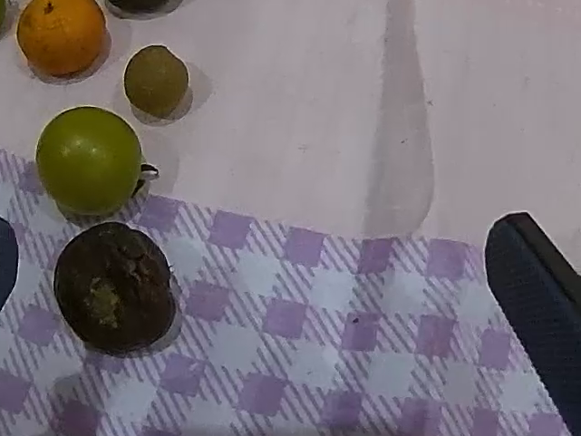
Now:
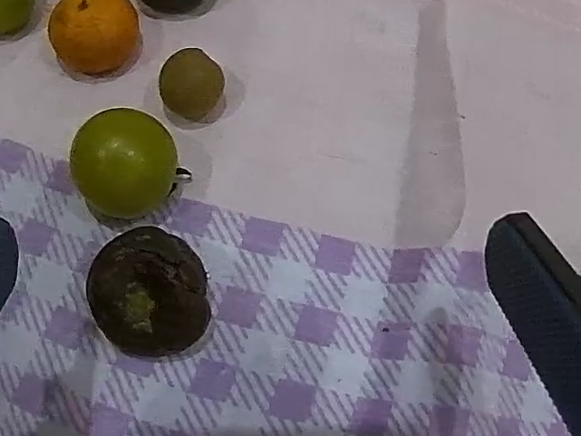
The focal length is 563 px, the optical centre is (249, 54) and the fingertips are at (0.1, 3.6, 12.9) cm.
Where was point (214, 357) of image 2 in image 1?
[183, 352]
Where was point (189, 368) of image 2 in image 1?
[158, 363]
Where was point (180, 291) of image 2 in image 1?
[141, 285]
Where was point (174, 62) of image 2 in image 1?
[139, 61]
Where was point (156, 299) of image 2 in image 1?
[120, 294]
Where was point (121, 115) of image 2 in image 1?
[84, 114]
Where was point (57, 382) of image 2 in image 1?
[31, 380]
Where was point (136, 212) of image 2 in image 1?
[103, 209]
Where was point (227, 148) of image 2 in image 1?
[194, 143]
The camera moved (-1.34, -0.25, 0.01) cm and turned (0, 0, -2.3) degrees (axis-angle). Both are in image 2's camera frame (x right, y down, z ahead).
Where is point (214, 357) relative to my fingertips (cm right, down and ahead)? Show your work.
Match in image 1: (183, 352)
Lens distortion: too large to triangulate
Estimated depth ≈ 15.8 cm
Right of the camera ≈ -1.1 cm
Down from the camera ≈ 9.5 cm
From the fingertips = (right, down, depth) − fingertips = (-1.1, 9.5, 15.8) − (0.1, 3.6, 12.9) = (-1.2, 5.9, 2.9) cm
Would the fingertips close on that exact spot? no
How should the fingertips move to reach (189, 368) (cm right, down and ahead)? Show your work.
Match in image 1: (158, 363)
Lens distortion: too large to triangulate
Estimated depth ≈ 15.6 cm
Right of the camera ≈ -1.9 cm
Down from the camera ≈ 9.8 cm
From the fingertips = (right, down, depth) − fingertips = (-1.9, 9.8, 15.6) − (0.1, 3.6, 12.9) = (-2.0, 6.2, 2.7) cm
Would the fingertips close on that exact spot? no
